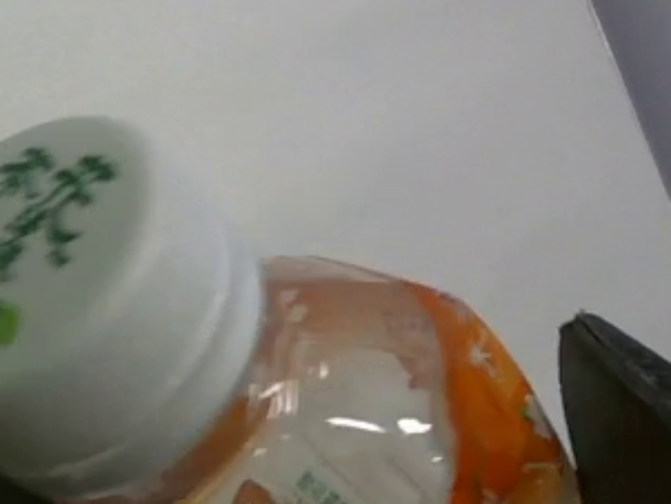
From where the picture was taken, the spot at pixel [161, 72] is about 0.423 meters away.
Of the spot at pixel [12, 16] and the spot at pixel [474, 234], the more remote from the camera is the spot at pixel [474, 234].
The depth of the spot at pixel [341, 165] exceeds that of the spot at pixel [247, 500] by 0.384 meters.
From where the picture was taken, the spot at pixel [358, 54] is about 0.505 meters away.
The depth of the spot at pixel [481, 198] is 0.546 meters.
